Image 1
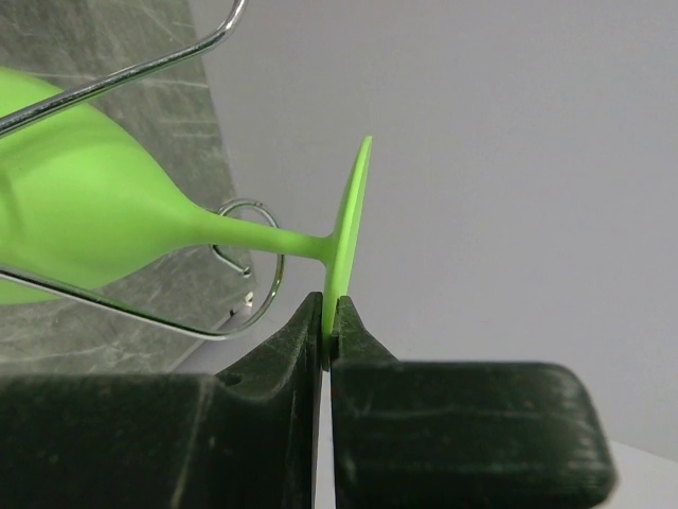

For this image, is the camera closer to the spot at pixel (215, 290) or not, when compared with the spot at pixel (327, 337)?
no
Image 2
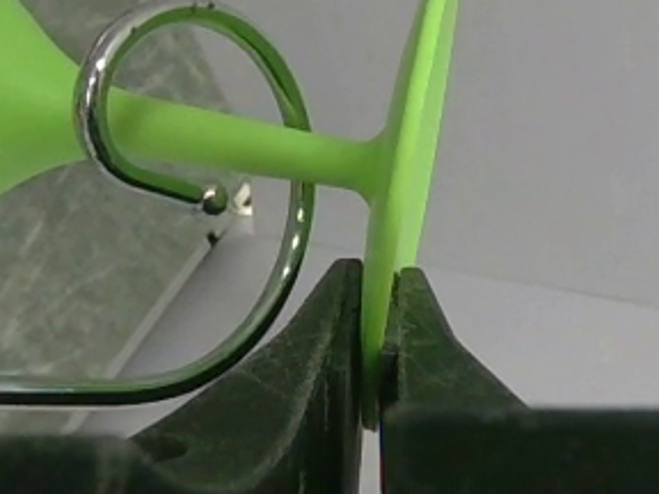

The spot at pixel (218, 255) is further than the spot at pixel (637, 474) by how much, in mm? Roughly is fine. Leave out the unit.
669
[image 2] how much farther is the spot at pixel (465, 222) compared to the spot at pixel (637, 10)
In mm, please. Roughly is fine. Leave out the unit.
170
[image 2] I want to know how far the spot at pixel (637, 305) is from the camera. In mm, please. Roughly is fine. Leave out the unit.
560
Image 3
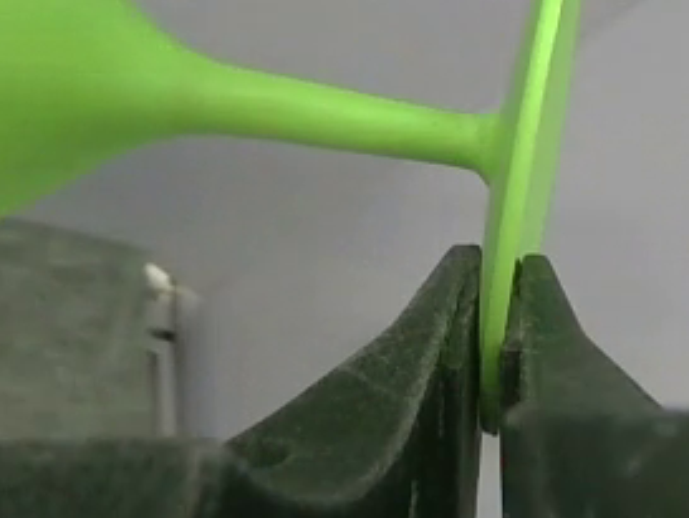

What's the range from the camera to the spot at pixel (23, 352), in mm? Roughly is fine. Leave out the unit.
662
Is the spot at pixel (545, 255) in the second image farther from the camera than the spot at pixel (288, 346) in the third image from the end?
yes
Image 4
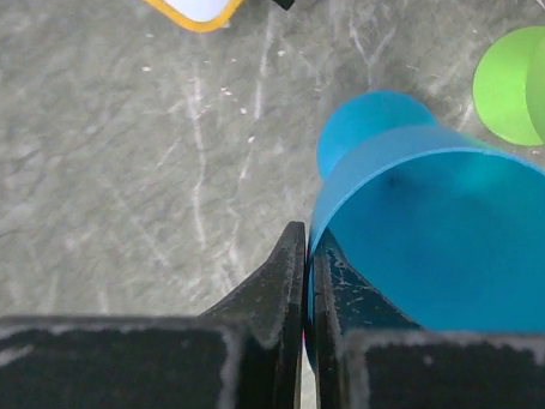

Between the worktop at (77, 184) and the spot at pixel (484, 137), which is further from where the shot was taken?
worktop at (77, 184)
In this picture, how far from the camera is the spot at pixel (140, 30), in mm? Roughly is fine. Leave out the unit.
325
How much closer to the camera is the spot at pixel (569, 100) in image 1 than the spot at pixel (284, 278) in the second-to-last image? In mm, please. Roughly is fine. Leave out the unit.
361
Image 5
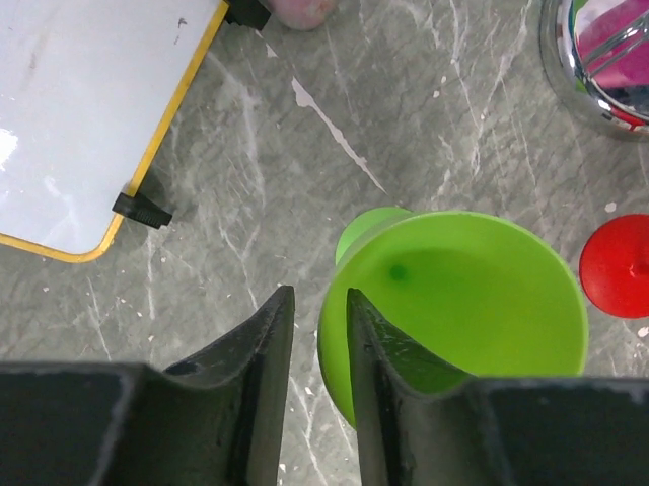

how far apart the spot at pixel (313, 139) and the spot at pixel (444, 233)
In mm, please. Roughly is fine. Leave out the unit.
162
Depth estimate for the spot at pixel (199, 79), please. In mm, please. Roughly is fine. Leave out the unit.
276
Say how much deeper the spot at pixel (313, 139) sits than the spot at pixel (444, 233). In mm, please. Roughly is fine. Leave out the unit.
137
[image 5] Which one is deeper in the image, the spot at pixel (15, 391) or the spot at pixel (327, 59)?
spot at pixel (327, 59)
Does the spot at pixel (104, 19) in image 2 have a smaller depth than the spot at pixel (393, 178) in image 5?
no
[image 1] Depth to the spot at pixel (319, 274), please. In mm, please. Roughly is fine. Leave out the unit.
606
